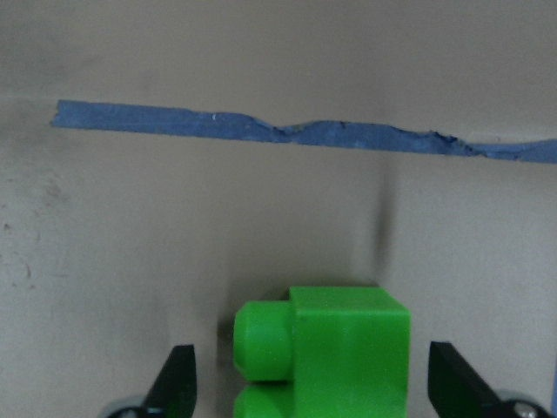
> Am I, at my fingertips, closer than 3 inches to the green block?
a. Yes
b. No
a.
